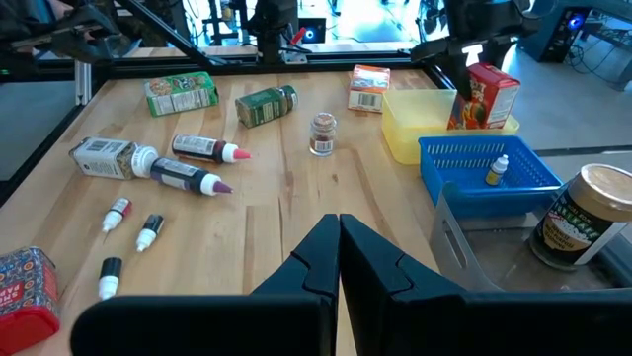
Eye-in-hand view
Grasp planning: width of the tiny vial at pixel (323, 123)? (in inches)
1.5 inches
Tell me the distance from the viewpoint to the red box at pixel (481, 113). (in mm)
477 millimeters
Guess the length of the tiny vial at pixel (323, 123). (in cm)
6.6 centimeters
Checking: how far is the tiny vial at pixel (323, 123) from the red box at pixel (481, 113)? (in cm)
23.7 centimeters
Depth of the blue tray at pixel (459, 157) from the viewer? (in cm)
47.1 centimeters
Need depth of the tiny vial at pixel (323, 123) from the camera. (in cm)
48.3 centimeters
